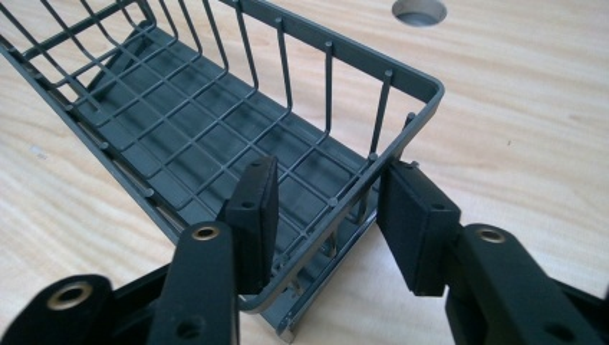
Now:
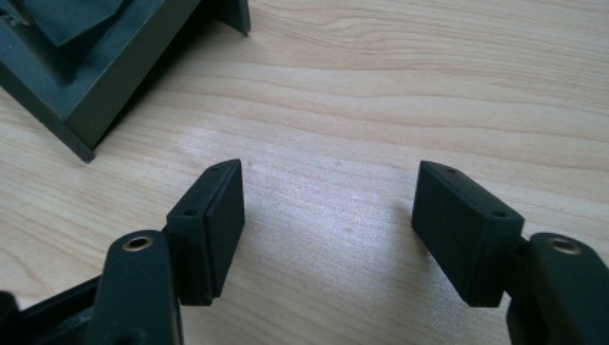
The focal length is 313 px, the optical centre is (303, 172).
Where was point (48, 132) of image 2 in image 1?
out of view
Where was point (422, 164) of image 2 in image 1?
on the gripper
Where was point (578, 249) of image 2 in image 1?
on the gripper
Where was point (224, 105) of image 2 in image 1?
out of view
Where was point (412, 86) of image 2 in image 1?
out of view
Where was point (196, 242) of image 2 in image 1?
on the gripper
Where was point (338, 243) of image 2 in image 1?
out of view
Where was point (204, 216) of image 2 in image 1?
on the gripper
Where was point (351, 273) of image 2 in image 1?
out of view
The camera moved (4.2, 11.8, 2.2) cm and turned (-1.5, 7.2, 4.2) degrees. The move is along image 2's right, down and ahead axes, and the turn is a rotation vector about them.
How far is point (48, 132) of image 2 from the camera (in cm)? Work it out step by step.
Same point in image 1: out of view, so can't triangulate
Estimated depth ~ 12.3 cm
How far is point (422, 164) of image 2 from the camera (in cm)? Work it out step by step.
Same point in image 1: it moves with the camera, so can't triangulate
Estimated depth ~ 8.9 cm
